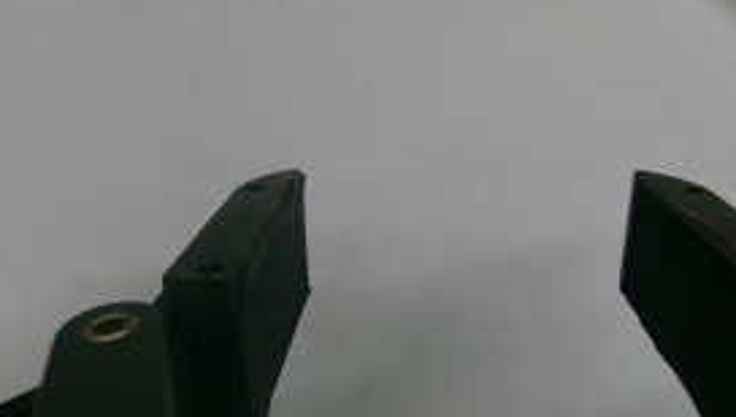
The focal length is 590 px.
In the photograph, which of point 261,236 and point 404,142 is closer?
point 261,236

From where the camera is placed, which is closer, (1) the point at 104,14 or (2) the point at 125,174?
(2) the point at 125,174

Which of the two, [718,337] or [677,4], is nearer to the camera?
[718,337]

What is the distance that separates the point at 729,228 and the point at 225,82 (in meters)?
0.143

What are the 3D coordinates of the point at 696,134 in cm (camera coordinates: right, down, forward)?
(10.5, -2.4, 17.9)

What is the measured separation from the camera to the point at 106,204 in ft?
0.497

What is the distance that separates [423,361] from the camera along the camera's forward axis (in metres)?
0.132

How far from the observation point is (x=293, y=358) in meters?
0.131

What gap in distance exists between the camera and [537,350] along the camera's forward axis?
13.4 cm

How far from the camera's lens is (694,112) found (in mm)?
184

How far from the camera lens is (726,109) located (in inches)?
7.34

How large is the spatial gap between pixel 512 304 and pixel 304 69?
0.317ft

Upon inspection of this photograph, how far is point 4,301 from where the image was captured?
0.135 meters

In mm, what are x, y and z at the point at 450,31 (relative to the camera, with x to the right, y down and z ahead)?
(29, -62, 201)

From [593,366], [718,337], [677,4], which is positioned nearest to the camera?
[718,337]

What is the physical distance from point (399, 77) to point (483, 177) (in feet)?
0.149

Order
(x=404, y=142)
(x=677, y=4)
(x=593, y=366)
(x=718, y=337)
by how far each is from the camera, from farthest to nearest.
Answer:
(x=677, y=4) → (x=404, y=142) → (x=593, y=366) → (x=718, y=337)

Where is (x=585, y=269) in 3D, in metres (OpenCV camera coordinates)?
(0.056, 0.016, 0.148)

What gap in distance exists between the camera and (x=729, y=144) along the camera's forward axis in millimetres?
177

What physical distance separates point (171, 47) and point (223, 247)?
0.130 m

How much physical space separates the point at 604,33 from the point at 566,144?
0.062m

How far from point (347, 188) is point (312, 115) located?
0.029 meters

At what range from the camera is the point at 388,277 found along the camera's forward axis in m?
0.143
